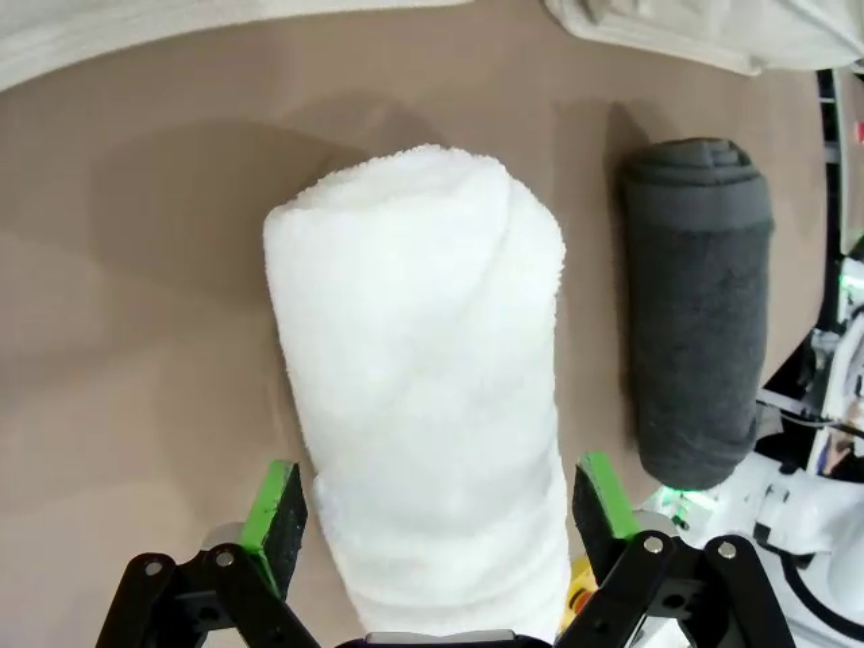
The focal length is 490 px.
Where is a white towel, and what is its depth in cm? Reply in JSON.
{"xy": [420, 392], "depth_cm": 11.7}
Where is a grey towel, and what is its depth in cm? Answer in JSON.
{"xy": [695, 311], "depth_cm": 21.4}
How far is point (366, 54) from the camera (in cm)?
15.6
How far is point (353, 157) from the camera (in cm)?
16.2
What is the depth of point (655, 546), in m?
0.10
